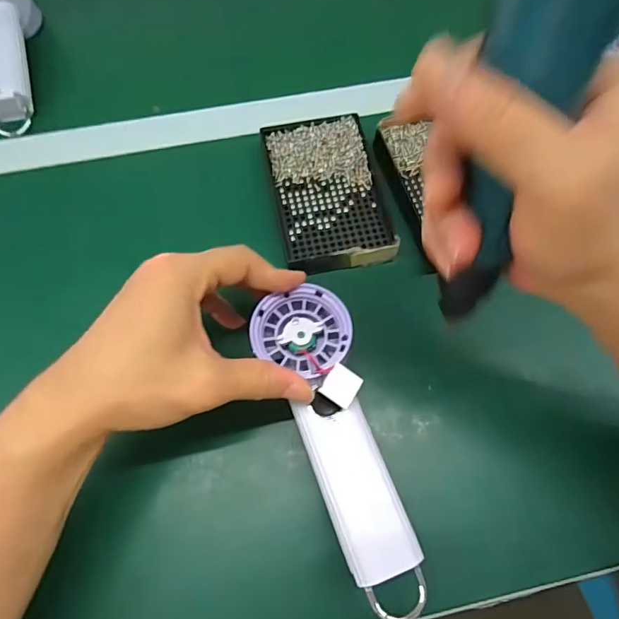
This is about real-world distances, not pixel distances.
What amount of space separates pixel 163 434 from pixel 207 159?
0.24m

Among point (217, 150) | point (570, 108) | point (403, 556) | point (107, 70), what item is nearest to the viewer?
point (570, 108)

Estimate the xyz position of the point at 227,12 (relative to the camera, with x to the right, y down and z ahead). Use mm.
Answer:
(-104, -380, 559)

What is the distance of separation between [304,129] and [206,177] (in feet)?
0.31

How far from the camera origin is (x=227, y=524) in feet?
1.10

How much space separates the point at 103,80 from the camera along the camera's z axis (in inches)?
21.18

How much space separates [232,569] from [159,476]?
3.45 inches

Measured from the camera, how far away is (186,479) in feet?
1.10

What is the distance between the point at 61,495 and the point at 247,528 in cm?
16.4

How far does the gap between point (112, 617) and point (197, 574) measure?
5.9cm

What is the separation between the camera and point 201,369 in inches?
8.73

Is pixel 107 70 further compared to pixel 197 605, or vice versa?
pixel 107 70

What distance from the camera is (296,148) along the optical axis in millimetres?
373

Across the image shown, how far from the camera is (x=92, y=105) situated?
53.8cm

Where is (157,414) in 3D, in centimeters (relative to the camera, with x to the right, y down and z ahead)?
(-7.5, 5.2, 21.5)

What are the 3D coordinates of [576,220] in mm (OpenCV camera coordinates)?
(92, -31, 150)

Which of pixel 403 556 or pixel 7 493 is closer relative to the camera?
pixel 7 493

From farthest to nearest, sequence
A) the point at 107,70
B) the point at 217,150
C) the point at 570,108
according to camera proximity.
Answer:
the point at 107,70 > the point at 217,150 > the point at 570,108

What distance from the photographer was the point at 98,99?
1.776 ft

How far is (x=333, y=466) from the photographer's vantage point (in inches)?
10.02

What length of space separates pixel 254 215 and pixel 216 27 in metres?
0.34

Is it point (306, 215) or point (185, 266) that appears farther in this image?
point (306, 215)

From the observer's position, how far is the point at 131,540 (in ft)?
0.99
